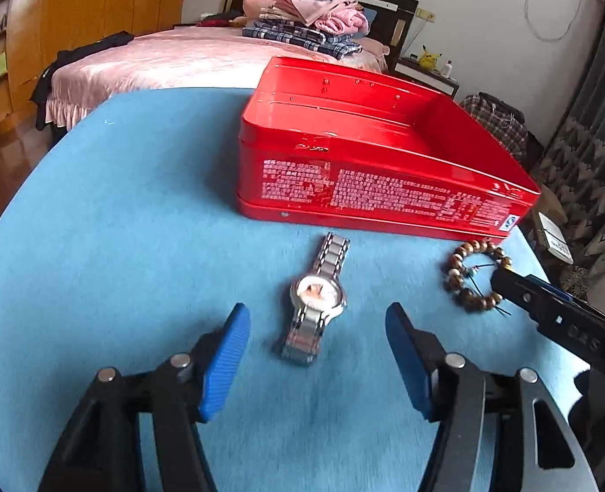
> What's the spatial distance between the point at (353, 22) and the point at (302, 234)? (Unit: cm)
134.9
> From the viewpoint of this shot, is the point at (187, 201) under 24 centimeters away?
Yep
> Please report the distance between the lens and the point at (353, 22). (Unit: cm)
95.7
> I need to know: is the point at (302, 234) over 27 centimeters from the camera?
Nope
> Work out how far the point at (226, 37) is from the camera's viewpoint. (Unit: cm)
103.4
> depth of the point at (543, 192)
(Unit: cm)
109.3
